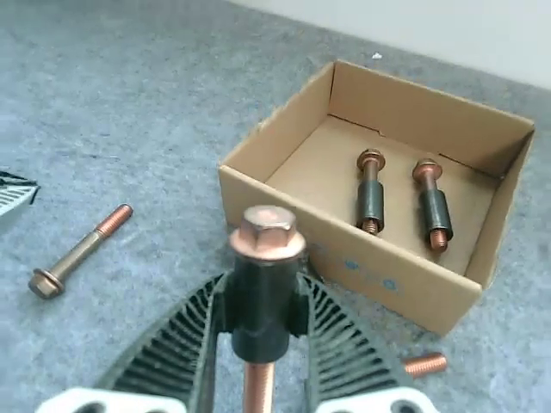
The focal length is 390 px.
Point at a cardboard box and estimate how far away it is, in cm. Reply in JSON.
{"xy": [294, 163], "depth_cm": 30.7}
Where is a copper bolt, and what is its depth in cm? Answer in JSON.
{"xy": [46, 283], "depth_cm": 22.1}
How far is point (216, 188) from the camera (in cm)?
29.0
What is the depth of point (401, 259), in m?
0.192
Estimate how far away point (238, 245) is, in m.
0.108
